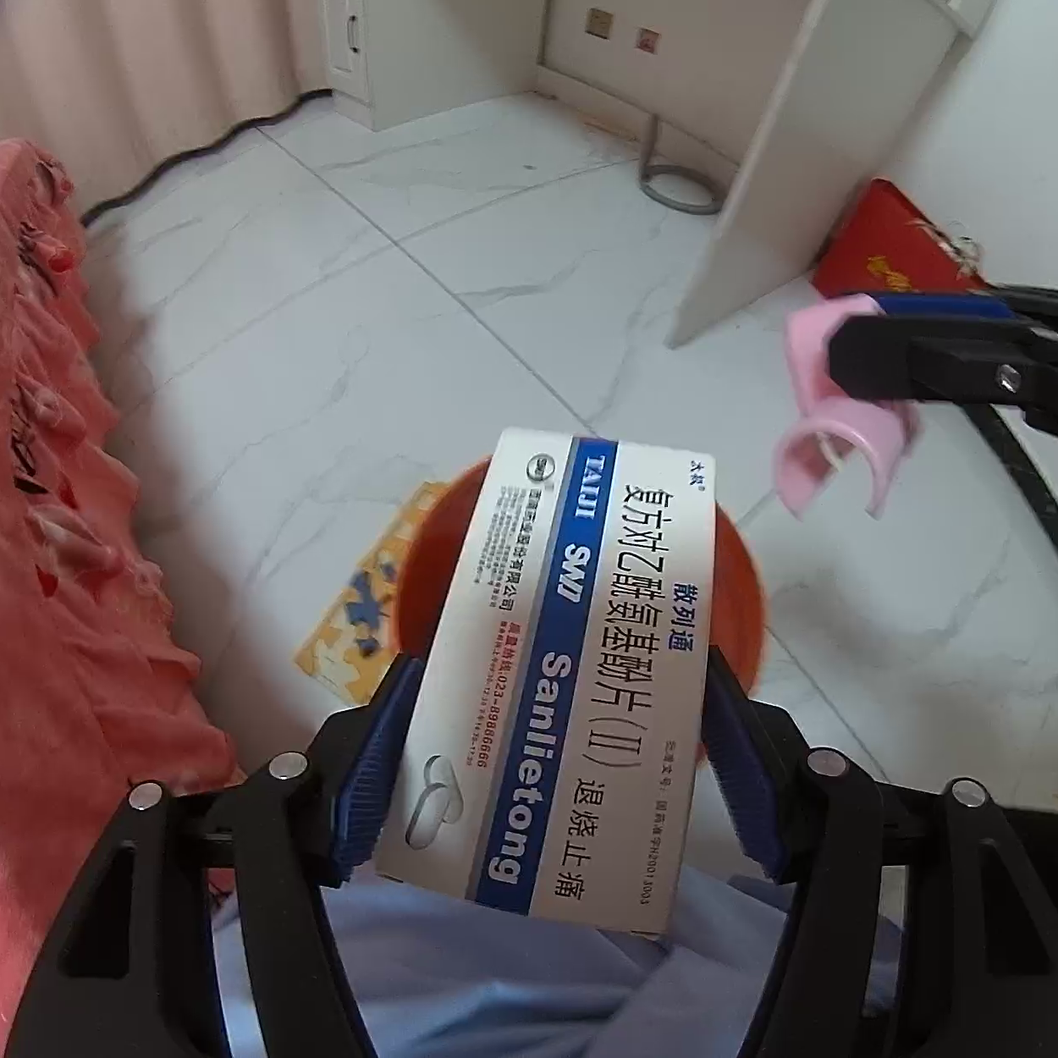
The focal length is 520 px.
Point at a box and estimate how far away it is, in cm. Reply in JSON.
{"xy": [548, 769], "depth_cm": 8.9}
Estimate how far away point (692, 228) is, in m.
0.949
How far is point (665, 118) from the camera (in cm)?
97.4
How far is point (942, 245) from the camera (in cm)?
60.8
